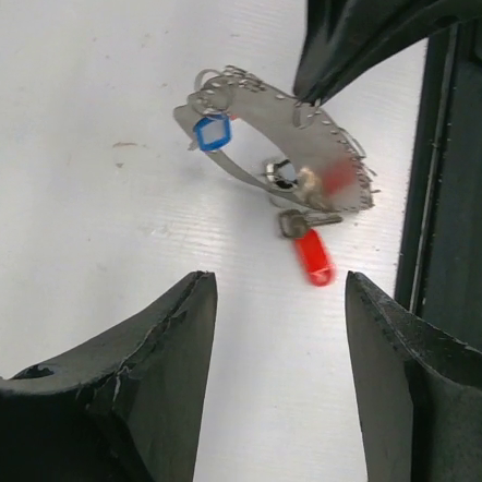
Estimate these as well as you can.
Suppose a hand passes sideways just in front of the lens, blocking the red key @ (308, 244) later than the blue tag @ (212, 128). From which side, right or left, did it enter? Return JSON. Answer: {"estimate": "left"}
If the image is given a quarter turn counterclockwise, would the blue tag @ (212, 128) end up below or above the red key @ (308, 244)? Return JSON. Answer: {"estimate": "below"}
